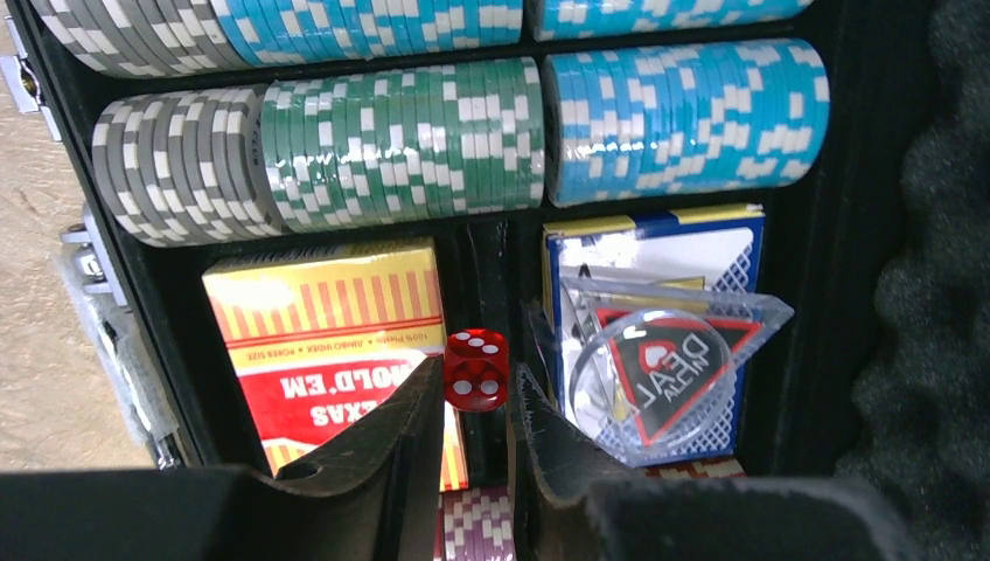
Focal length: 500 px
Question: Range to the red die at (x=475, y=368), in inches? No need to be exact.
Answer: 5 inches.

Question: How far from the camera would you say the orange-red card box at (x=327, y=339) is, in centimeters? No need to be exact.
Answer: 15 centimeters.

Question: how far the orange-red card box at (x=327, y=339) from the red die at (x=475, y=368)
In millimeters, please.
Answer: 50 millimeters.

